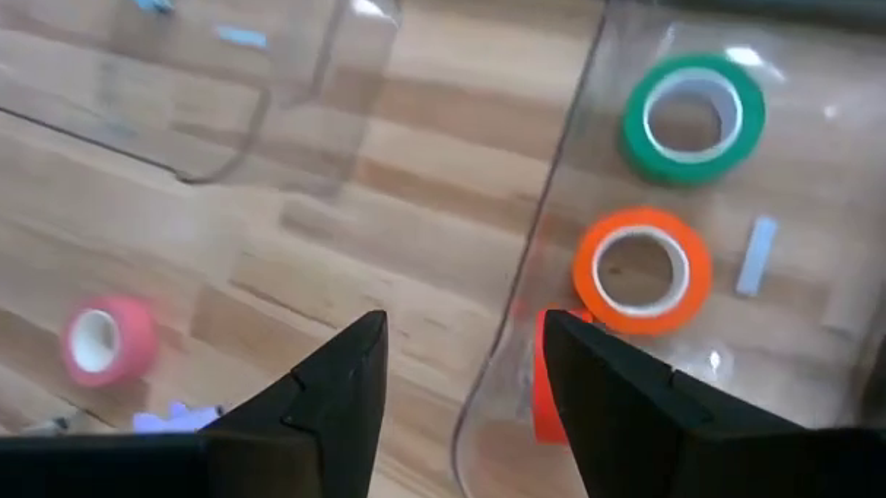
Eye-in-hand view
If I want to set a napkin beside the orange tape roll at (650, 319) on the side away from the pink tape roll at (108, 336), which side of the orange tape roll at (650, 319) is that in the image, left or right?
right
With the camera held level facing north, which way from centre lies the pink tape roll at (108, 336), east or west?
west
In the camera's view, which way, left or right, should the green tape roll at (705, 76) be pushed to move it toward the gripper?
left
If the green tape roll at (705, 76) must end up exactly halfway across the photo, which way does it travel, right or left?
left
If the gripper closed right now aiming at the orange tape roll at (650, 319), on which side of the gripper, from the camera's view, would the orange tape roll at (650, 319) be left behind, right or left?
right
